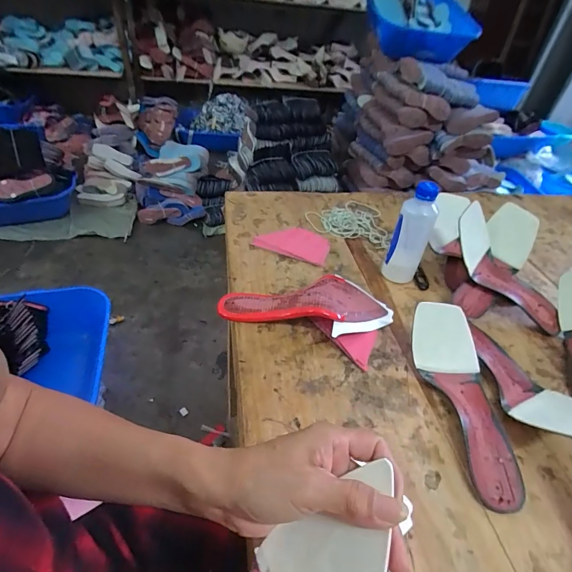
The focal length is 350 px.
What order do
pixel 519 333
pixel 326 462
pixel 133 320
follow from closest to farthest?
1. pixel 326 462
2. pixel 519 333
3. pixel 133 320

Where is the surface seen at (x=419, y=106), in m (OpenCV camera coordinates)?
(0.656, -0.881, 1.742)

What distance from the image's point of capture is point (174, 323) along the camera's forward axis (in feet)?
4.636

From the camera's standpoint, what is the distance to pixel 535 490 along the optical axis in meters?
0.392

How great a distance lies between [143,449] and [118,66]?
275.8cm

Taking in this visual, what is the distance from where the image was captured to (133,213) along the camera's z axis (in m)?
1.829

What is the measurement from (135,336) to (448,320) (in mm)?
1150

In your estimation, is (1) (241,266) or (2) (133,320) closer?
(1) (241,266)

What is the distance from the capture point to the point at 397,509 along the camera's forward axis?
0.215 metres

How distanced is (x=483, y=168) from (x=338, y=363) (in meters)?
2.169

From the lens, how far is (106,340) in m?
1.278

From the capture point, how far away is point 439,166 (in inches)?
73.42

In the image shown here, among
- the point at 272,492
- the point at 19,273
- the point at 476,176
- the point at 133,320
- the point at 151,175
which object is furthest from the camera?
the point at 476,176

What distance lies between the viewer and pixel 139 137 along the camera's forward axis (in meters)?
2.309

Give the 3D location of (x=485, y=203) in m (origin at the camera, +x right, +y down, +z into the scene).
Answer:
(0.539, -0.224, 0.960)

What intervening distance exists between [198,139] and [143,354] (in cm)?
185.5

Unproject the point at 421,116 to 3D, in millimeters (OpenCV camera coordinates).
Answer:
(660, -827, 1728)

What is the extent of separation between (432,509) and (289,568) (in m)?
0.199

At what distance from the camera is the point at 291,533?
0.251 metres

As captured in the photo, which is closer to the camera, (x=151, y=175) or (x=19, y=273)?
(x=19, y=273)

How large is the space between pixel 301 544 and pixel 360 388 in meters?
0.242

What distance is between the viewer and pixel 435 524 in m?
0.355
